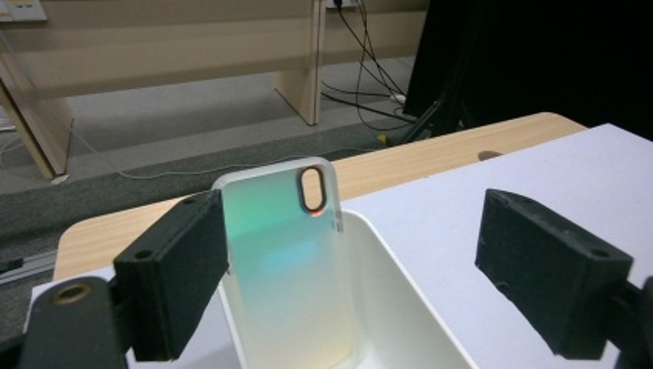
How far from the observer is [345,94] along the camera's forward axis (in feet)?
7.083

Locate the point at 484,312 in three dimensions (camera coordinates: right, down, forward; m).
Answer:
(0.131, 0.106, 0.275)

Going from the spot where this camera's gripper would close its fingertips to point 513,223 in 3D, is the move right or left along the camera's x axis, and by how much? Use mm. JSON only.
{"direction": "right", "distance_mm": 38}

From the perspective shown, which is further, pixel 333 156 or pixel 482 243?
pixel 333 156

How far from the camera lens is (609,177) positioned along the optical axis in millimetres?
443

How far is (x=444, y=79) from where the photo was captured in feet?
4.612

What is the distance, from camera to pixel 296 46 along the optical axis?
1.575m

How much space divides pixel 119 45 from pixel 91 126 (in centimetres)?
68.4

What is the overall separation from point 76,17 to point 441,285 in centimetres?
147.6

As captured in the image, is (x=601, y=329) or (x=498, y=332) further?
(x=498, y=332)

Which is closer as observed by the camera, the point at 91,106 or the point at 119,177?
the point at 119,177

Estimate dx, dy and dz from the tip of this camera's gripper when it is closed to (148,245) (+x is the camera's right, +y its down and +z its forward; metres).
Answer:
(-0.046, 0.005, -0.045)

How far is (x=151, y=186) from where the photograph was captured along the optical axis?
4.581 feet

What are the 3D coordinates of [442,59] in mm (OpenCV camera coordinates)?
(478, -516, 1367)

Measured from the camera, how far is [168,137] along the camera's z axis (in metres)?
1.697

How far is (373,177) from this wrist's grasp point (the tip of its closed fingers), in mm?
338

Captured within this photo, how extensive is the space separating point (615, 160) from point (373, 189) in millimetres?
359

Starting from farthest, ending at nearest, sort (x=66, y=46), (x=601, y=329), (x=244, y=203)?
(x=66, y=46)
(x=244, y=203)
(x=601, y=329)

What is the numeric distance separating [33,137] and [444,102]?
5.469 feet

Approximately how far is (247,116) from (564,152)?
1.676m

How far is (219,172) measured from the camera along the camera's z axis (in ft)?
4.887

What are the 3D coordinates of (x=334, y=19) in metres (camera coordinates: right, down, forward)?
(0.040, -0.771, 1.550)

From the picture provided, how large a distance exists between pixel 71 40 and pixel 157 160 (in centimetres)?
55.2

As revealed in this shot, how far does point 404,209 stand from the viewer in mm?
368

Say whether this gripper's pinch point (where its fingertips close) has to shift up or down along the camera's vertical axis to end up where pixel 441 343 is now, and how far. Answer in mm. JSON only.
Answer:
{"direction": "down", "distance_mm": 70}

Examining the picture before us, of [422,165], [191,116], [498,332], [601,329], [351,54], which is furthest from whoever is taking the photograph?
[191,116]

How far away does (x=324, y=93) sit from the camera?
2189 mm
